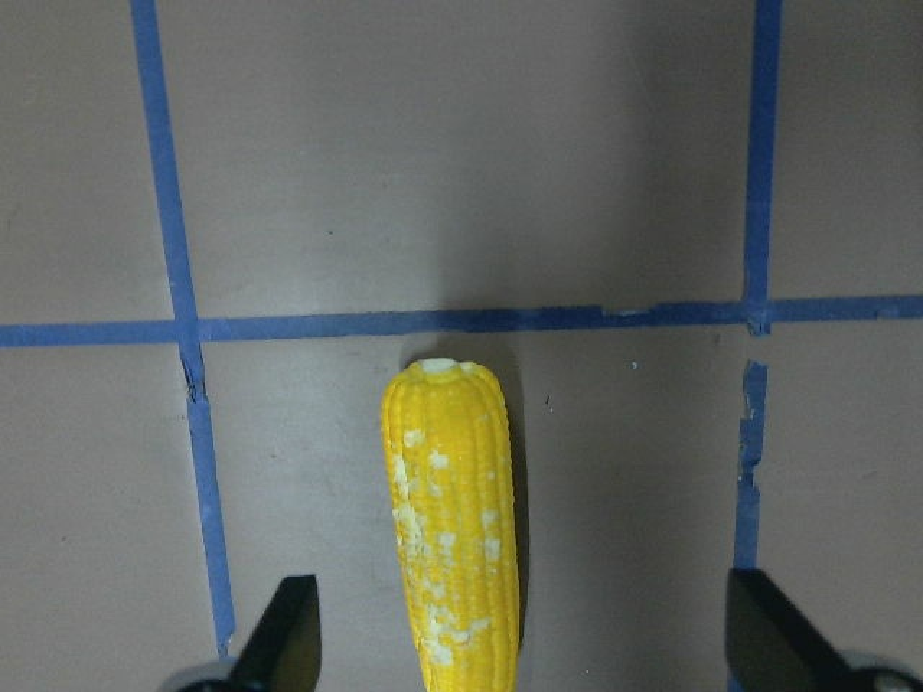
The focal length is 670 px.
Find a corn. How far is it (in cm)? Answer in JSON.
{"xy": [443, 411], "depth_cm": 24.6}
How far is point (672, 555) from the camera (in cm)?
30.0
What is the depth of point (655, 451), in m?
0.289
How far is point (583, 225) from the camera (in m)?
0.269
